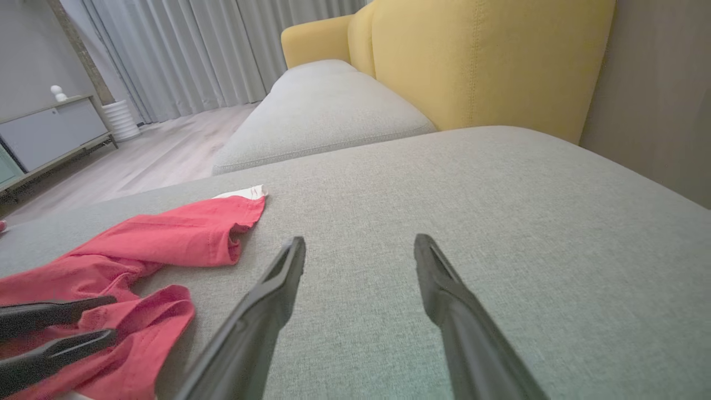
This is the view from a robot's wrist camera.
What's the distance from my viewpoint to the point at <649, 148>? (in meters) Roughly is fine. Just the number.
0.50

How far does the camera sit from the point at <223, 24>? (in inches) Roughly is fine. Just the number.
119

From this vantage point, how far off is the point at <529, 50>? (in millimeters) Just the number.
503

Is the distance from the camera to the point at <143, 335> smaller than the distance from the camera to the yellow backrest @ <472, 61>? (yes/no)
Yes

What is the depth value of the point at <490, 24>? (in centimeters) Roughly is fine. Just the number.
49

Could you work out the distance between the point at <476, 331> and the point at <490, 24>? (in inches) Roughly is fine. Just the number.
24

